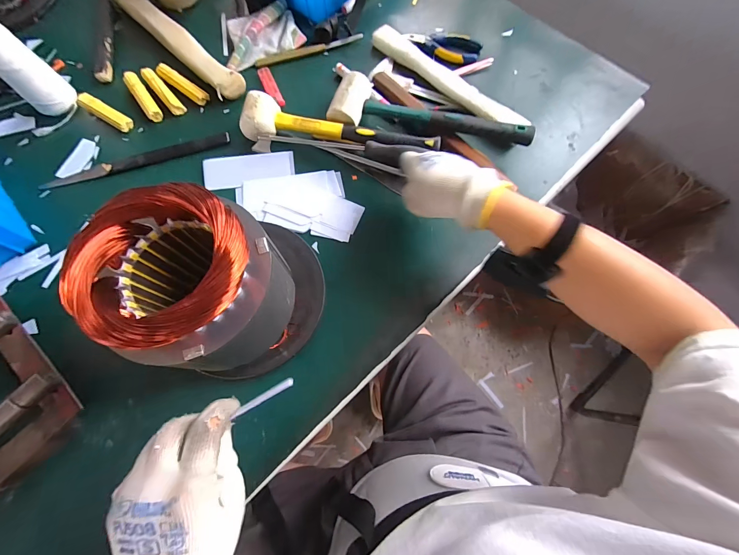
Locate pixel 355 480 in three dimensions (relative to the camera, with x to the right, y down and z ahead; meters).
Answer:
(-0.021, 0.298, 0.463)

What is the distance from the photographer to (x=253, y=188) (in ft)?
1.477

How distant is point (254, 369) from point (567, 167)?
50.9 cm

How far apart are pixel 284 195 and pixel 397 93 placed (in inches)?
9.32

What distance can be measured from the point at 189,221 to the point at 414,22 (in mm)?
552

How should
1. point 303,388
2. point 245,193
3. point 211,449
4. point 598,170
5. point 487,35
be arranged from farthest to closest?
point 598,170, point 487,35, point 245,193, point 303,388, point 211,449

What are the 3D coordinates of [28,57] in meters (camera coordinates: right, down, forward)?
(-0.495, -0.319, 0.455)

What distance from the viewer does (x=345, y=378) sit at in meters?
0.383

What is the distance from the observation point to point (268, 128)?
17.44 inches

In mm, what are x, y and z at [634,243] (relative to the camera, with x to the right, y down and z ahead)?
(929, -118, 1100)

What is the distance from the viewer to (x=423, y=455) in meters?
0.446

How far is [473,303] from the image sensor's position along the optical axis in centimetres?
117.9

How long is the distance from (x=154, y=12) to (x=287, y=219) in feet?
1.532

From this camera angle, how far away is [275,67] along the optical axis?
53.7cm

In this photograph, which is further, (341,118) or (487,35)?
(487,35)

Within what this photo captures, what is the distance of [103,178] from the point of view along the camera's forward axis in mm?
461

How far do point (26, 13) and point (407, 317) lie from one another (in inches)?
33.57

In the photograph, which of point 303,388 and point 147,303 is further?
point 303,388

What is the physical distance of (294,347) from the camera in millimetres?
373

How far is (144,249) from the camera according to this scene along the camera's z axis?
0.279 metres

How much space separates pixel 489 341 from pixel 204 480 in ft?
3.571

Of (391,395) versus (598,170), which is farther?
(598,170)

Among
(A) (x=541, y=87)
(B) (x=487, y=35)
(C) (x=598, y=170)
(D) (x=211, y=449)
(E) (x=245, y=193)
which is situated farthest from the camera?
(C) (x=598, y=170)
